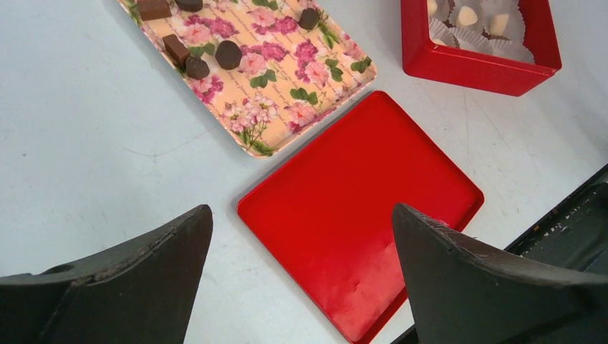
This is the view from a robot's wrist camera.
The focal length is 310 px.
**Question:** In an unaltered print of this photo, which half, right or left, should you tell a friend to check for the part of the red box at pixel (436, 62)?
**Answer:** right

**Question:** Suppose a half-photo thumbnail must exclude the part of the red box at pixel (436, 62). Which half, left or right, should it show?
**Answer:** left

